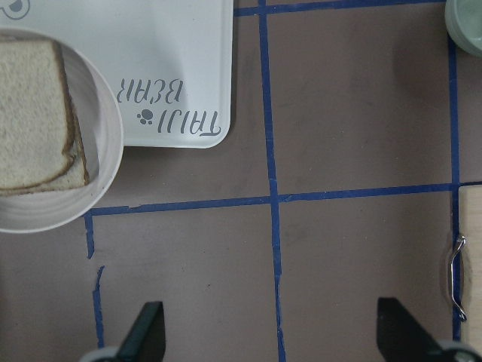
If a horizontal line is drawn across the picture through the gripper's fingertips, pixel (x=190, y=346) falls below it.
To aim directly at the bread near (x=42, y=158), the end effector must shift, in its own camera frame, up.
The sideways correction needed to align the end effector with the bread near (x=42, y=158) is 19.8cm to the left.
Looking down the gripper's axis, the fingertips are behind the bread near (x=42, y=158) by 17.1cm.
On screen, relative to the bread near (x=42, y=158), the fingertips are lower.
